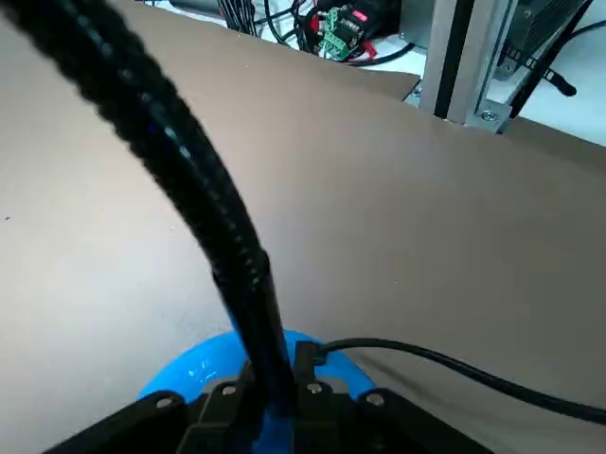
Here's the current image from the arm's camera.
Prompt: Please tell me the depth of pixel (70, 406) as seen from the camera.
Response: 19.2 centimeters

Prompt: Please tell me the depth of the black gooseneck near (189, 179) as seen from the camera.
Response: 5.4 centimeters

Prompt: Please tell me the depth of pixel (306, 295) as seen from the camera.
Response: 21.4 centimeters

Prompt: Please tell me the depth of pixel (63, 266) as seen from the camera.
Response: 24.7 centimeters

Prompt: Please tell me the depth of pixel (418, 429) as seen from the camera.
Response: 8.9 centimeters

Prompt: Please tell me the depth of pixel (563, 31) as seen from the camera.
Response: 34.9 centimeters

